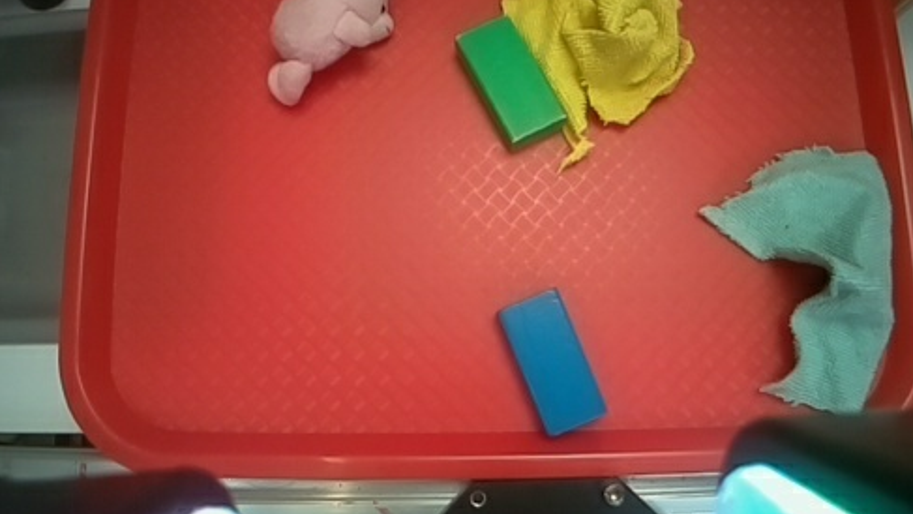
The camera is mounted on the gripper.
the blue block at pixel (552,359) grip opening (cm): 3
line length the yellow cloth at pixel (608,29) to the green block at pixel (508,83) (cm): 5
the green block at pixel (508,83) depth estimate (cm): 29
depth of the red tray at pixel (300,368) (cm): 28
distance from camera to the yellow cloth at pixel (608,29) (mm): 263
